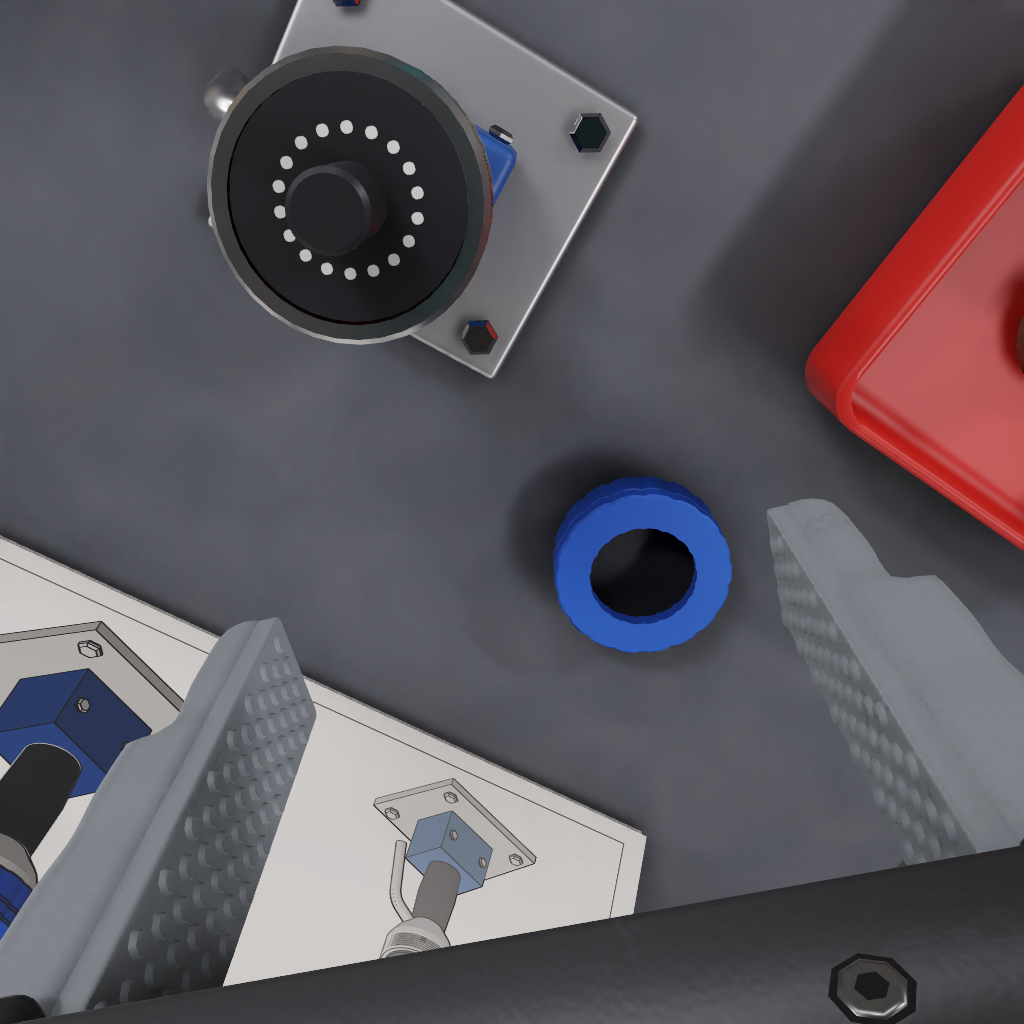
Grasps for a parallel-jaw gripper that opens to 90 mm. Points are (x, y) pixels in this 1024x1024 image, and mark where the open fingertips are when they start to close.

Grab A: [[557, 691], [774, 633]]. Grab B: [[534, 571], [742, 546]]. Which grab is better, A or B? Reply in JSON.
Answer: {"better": "B", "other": "misses"}

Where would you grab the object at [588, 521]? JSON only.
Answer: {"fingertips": [[525, 585], [754, 530]]}

